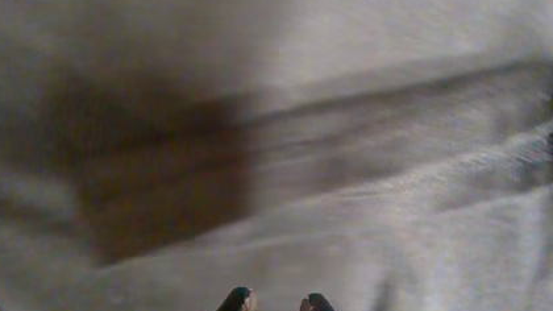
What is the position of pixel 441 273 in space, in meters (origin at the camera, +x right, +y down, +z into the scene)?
(0.059, 0.042, 0.153)

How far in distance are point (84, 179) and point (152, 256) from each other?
0.031 meters

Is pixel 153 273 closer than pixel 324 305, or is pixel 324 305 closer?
pixel 324 305

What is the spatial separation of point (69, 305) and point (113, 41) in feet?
0.275

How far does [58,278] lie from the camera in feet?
0.435

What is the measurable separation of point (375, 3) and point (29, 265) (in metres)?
0.130

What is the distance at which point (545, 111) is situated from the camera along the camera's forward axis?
140 millimetres

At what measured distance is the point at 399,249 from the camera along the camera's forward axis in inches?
5.80

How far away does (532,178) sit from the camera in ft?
0.481

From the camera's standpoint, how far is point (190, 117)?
124 millimetres

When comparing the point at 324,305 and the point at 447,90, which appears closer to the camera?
the point at 324,305

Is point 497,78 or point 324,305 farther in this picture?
point 497,78

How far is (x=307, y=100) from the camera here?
0.419ft

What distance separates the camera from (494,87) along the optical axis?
13.5 cm

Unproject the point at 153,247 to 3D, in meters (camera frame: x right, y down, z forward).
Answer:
(-0.039, 0.029, 0.134)

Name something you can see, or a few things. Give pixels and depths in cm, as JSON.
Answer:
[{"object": "shirt", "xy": [411, 170], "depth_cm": 13.9}]

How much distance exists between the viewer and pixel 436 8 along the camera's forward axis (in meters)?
0.125

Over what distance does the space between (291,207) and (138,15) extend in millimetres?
72
